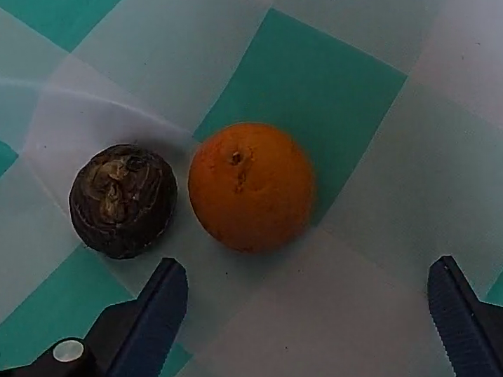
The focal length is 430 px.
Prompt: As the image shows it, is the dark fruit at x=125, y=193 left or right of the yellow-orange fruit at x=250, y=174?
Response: left

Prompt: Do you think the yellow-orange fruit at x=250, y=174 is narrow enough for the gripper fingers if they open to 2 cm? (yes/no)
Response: No

